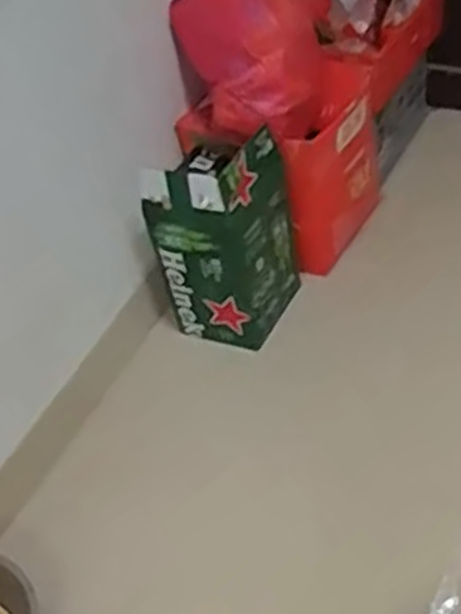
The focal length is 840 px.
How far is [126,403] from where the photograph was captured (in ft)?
5.747

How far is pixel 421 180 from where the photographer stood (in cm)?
221.9

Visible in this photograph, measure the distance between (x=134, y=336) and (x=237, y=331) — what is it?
0.242 meters

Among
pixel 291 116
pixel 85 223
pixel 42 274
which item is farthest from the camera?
pixel 85 223

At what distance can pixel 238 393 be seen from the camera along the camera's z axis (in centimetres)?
176.2

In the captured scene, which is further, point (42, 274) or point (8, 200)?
point (8, 200)

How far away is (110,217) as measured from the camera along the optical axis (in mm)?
1922

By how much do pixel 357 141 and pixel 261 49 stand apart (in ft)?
0.975

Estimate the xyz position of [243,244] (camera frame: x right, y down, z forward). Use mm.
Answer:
(29, -115, 1639)

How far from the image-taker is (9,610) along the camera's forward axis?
1359 mm

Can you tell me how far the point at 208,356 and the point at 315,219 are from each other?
14.82 inches

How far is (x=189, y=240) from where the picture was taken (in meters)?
1.627

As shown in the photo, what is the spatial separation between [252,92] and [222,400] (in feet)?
2.016

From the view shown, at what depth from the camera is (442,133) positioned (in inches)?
88.69

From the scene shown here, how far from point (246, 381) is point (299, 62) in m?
0.641

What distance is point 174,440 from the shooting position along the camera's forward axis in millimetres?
1734

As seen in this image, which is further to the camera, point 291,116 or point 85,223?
point 85,223

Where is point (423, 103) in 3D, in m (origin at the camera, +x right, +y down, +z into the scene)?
(0.514, -0.530, 2.249)

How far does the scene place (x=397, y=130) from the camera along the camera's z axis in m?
2.245

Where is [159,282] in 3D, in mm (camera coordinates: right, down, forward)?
(-149, -48, 1846)

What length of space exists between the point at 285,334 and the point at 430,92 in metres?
0.873

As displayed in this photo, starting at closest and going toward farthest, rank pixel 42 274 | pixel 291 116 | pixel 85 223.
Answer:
1. pixel 42 274
2. pixel 291 116
3. pixel 85 223
